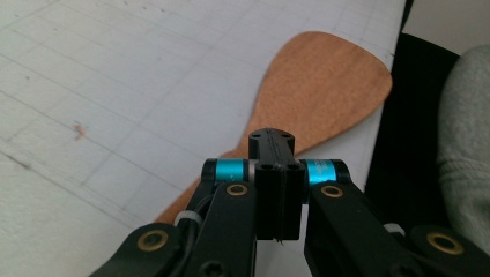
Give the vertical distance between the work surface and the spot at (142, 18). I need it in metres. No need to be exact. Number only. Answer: 0.00
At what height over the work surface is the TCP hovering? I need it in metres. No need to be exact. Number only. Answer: 0.02
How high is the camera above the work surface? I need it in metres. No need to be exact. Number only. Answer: 0.12
